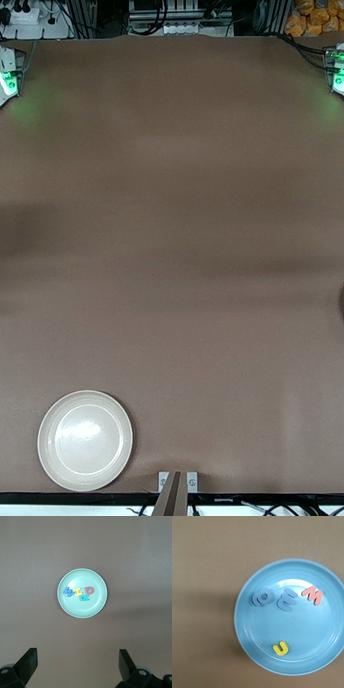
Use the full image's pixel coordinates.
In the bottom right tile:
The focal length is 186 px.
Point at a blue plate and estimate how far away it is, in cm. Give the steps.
Position in the image: (315, 635)
Opposite edges: (251, 659), (335, 575)
Span in pixels = sqrt((335 - 251)**2 + (659 - 575)**2) = 119 px
Physical span ~ 19.7 cm
Distance = focal length * physical span / span in pixels = 186 * 19.7 / 119 = 30.8 cm
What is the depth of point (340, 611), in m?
0.315
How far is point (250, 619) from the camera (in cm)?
32.6
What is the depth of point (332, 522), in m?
0.295
